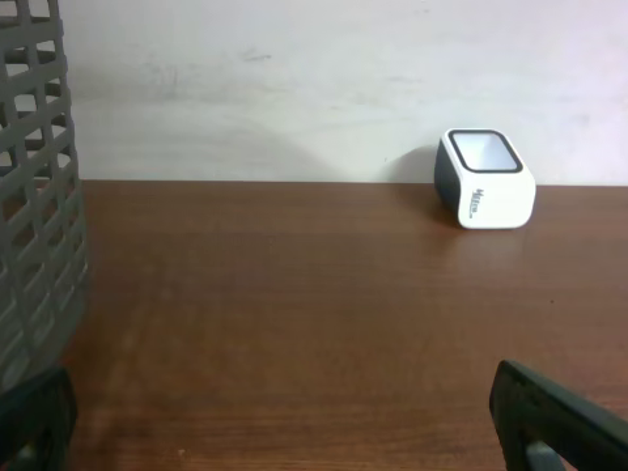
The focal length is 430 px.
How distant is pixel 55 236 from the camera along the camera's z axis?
27.6cm

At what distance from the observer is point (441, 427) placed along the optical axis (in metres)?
0.285

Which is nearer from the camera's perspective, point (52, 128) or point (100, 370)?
point (52, 128)

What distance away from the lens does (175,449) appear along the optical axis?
258 millimetres

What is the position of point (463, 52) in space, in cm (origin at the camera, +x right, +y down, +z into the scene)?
(19.3, -23.6, 56.0)

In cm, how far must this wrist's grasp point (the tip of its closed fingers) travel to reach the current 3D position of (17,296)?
21.1

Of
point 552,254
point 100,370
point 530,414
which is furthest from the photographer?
point 552,254

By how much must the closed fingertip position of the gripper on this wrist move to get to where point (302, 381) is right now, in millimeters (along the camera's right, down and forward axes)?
(-1, 73, 216)

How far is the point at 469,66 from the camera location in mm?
567

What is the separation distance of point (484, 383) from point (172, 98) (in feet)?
1.638

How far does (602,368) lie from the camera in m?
0.339

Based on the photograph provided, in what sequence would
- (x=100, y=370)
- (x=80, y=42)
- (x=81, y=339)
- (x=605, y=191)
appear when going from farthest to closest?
(x=605, y=191) > (x=80, y=42) > (x=81, y=339) > (x=100, y=370)

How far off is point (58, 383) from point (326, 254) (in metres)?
0.381

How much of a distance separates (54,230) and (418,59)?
1.568 feet

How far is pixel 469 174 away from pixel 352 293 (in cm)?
21.3

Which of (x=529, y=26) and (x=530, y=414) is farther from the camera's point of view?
(x=529, y=26)

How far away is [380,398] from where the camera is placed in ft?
0.990

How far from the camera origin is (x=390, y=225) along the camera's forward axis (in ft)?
1.714

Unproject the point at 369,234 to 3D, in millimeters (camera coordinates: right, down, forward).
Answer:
(64, -1, 501)

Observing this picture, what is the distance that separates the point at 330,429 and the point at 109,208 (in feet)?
1.335

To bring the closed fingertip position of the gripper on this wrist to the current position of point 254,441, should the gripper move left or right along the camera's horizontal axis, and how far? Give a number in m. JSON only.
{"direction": "left", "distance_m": 0.031}

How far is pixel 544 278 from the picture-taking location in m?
0.440

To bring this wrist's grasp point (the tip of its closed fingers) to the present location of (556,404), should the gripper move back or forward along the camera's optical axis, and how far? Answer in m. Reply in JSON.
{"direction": "back", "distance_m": 0.019}

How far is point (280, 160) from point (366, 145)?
0.411ft

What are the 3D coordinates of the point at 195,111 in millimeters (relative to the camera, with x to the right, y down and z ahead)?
(-164, -170, 576)

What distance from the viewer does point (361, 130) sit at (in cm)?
60.2

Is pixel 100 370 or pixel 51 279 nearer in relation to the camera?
pixel 51 279
